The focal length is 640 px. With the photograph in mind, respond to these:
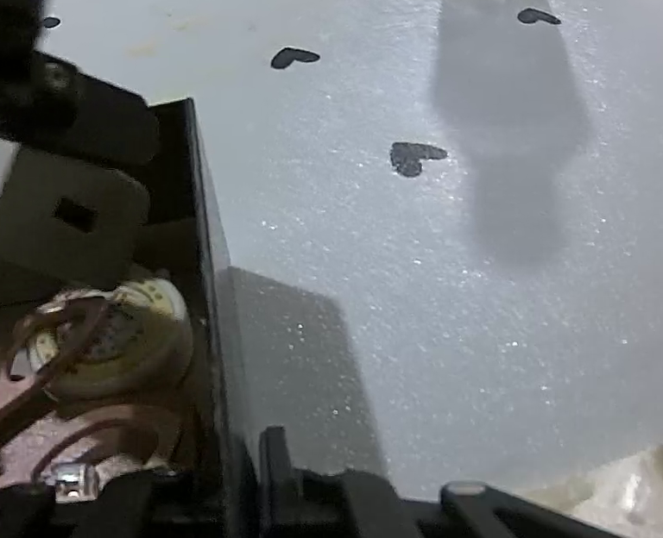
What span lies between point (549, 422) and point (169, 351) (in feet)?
0.368

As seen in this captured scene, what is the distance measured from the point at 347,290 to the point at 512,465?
8.2 centimetres

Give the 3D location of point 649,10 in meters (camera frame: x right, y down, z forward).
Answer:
(0.224, -0.177, 0.381)

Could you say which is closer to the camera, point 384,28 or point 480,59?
point 480,59

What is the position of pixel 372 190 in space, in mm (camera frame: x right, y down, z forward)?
(17, -31, 255)

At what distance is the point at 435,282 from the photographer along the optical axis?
21.8cm

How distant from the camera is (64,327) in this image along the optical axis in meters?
0.183

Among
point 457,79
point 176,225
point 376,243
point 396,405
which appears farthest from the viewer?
point 457,79

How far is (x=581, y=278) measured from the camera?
215 millimetres

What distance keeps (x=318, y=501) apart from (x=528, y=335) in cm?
12.6

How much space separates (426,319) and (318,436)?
54mm

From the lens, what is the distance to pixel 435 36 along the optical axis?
35.4 centimetres

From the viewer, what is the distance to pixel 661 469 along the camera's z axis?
0.150 metres

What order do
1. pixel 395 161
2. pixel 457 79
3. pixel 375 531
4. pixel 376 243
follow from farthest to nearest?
pixel 457 79, pixel 395 161, pixel 376 243, pixel 375 531

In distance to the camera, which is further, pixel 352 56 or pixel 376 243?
pixel 352 56

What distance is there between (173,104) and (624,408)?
15.8 cm

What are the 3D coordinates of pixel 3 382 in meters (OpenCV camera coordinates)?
(-0.097, 0.034, 0.172)

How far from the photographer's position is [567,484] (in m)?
0.157

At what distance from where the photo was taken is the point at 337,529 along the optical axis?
0.280ft

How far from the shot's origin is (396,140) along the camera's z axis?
0.913 feet

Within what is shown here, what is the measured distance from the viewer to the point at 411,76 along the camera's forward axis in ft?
1.052

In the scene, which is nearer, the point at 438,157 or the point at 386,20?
the point at 438,157

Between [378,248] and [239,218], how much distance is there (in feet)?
0.185
